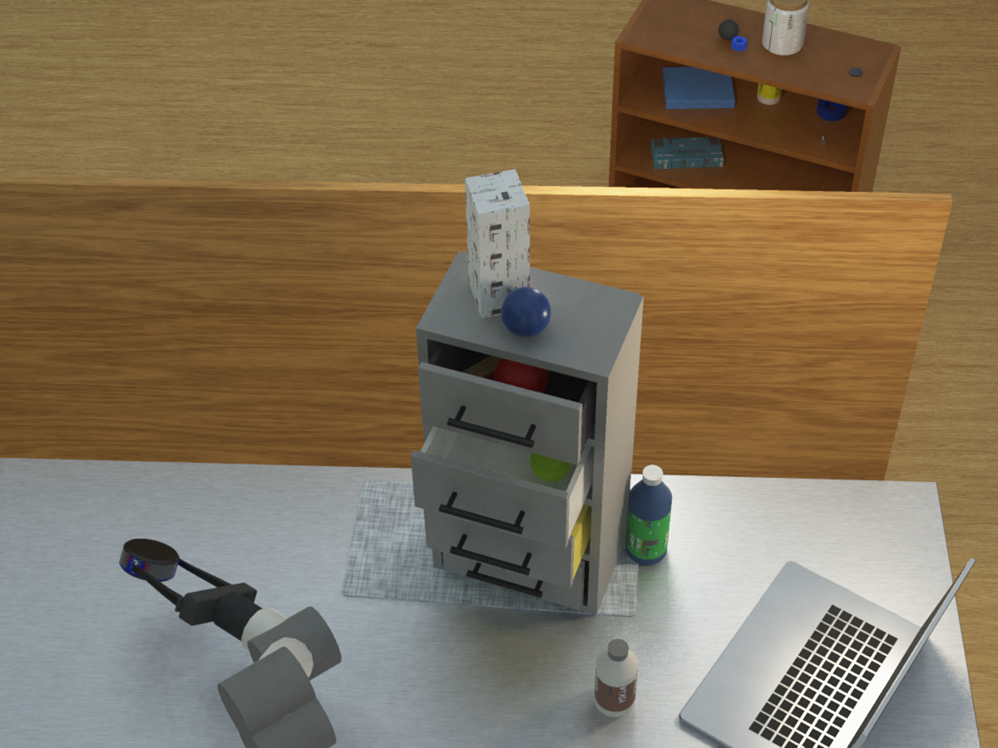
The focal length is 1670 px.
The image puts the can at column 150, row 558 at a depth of 2.5 m.
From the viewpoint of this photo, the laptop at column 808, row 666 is 2.5 m away.
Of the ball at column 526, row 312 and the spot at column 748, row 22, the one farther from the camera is the spot at column 748, row 22.
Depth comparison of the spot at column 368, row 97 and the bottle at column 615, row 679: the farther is the spot at column 368, row 97.
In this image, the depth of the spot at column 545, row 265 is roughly 2.9 m.
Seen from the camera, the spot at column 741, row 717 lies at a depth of 2.4 m.
